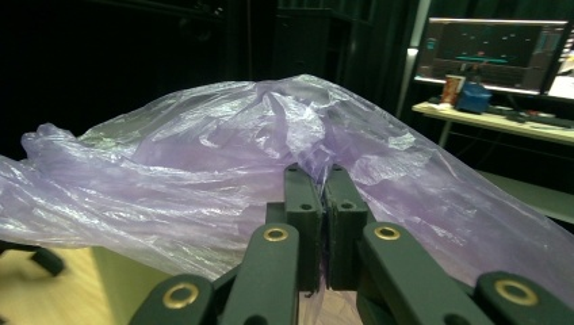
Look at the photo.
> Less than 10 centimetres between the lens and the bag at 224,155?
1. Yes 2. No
2
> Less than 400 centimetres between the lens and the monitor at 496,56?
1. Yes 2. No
1
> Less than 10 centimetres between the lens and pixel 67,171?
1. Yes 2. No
2
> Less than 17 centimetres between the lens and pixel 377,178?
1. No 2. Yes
2
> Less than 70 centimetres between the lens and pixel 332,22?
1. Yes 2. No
2
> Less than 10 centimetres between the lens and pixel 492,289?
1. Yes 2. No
1
